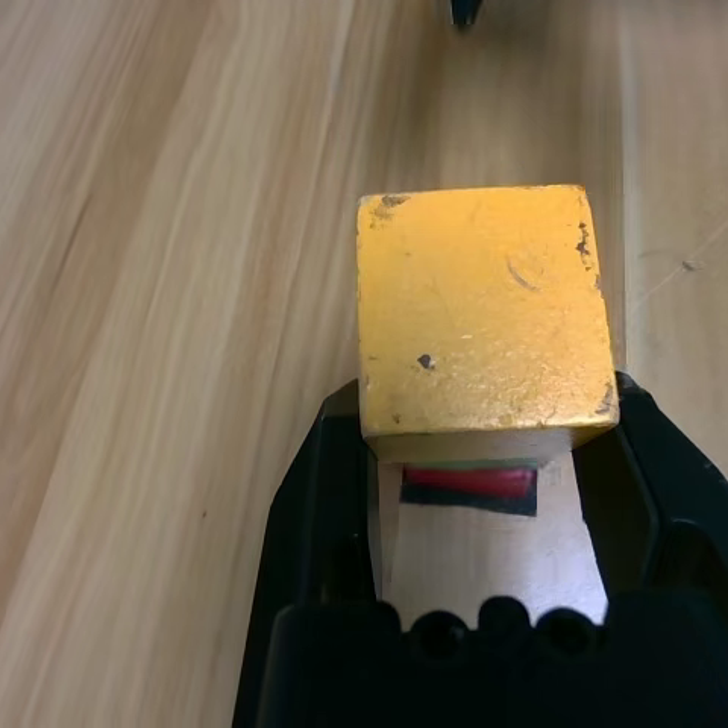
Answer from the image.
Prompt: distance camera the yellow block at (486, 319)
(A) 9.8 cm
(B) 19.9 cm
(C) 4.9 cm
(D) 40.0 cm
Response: A

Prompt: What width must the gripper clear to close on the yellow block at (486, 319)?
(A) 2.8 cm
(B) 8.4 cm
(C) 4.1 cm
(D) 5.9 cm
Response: C

